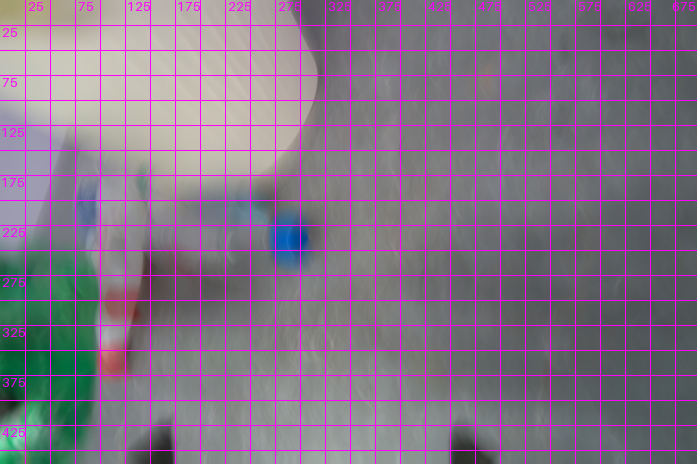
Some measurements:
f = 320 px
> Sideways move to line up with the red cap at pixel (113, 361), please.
Left: 8.8 in.
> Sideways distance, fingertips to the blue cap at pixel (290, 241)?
Left: 0.5 in.
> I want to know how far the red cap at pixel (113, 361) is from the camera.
14.4 in.
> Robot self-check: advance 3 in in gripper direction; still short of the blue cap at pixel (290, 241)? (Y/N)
Y.
